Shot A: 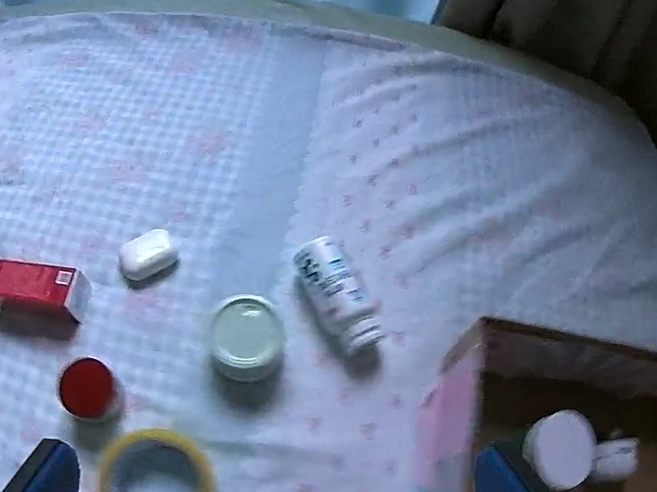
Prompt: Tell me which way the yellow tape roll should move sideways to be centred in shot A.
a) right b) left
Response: a

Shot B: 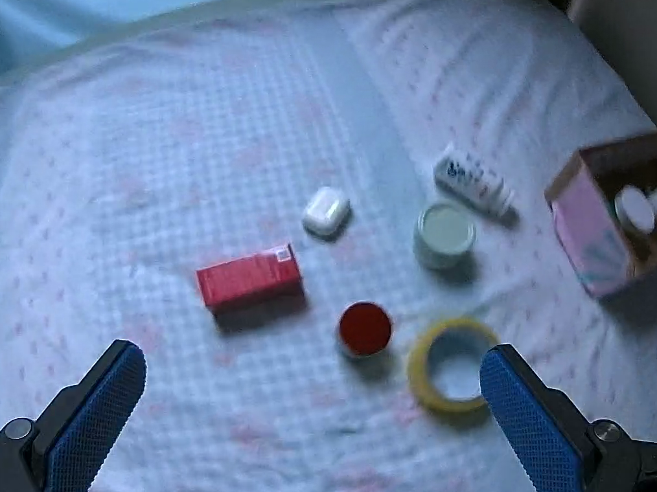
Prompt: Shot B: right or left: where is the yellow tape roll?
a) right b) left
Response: a

